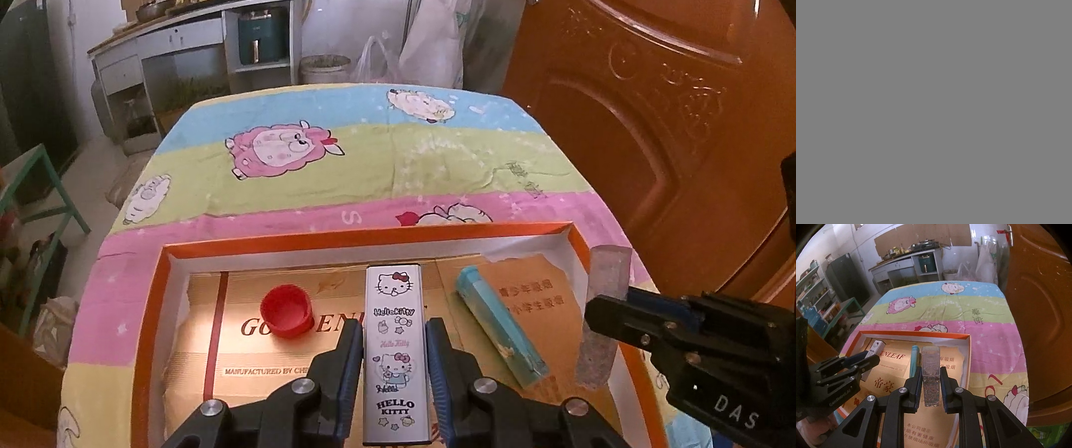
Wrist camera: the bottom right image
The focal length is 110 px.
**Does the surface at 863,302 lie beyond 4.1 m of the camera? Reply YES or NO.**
NO

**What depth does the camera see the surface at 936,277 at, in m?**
1.399 m, roughly.

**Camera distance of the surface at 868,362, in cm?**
It's 14.0 cm away.

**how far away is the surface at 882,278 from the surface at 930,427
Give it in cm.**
~201.7 cm

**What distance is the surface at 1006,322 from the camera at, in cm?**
Roughly 22.0 cm.

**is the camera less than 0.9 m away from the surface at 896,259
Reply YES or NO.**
NO

